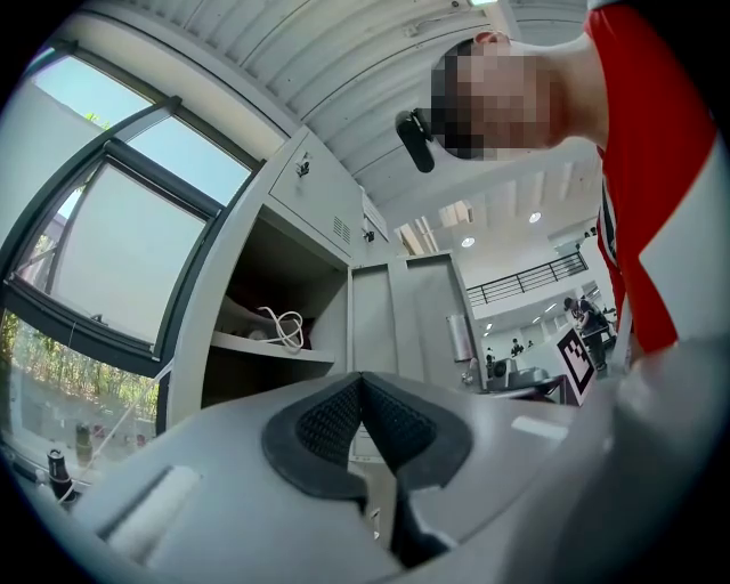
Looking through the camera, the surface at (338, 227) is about 434 mm away.
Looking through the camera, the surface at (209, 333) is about 145 mm away.
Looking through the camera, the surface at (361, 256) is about 498 mm away.
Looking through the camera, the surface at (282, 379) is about 452 mm away.
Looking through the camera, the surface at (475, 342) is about 280 mm away.
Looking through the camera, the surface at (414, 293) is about 364 mm away.
